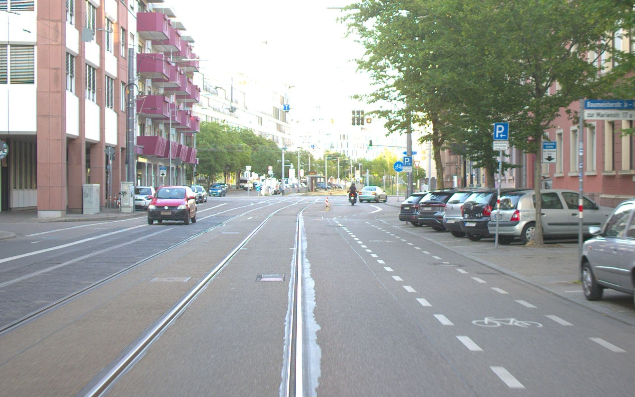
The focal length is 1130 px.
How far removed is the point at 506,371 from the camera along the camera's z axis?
30.9 ft

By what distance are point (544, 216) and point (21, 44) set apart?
1235 inches

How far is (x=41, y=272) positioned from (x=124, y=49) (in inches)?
1994

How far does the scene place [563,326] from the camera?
41.9 feet

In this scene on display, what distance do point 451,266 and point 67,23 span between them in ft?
113

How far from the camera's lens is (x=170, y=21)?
76489 mm

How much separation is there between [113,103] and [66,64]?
10989 mm

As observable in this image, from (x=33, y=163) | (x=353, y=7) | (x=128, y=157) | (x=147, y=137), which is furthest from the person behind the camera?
(x=147, y=137)

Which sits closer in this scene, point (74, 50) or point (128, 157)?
point (74, 50)

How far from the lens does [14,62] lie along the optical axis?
171ft

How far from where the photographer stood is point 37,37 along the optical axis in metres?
52.0

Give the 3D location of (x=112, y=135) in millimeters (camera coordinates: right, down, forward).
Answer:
(-11288, -3260, 63115)

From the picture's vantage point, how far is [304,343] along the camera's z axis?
1127cm

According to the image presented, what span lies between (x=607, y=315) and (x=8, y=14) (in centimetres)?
4280

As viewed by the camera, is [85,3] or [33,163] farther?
[33,163]

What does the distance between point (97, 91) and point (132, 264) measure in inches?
1586

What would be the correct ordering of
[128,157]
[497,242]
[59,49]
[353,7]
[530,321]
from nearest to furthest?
[530,321] < [497,242] < [353,7] < [59,49] < [128,157]

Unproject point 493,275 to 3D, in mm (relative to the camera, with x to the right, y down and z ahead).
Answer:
(3212, 1446, 20432)

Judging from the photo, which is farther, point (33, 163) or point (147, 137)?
point (147, 137)

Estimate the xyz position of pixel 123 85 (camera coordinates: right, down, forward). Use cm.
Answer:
(-1167, -658, 6892)

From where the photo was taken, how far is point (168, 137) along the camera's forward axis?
7649 cm

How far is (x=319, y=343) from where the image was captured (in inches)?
428

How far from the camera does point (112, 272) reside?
19577mm
